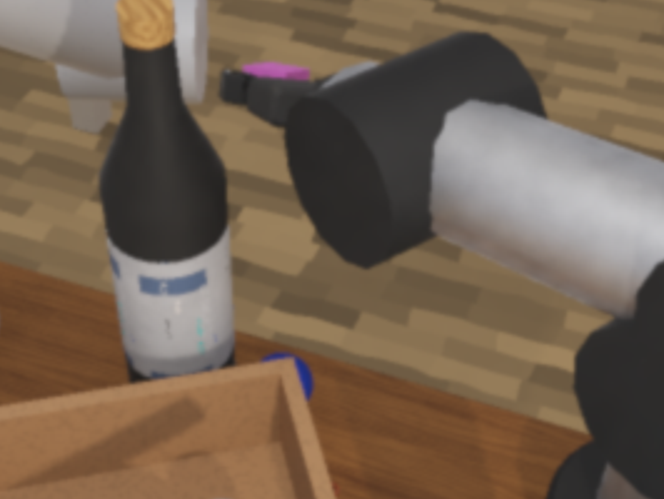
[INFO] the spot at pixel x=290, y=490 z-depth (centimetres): 73.1
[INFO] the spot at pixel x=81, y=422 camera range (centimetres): 69.4
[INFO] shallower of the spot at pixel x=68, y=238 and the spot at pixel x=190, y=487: spot at pixel x=190, y=487
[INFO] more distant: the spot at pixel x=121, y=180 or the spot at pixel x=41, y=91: spot at pixel x=41, y=91
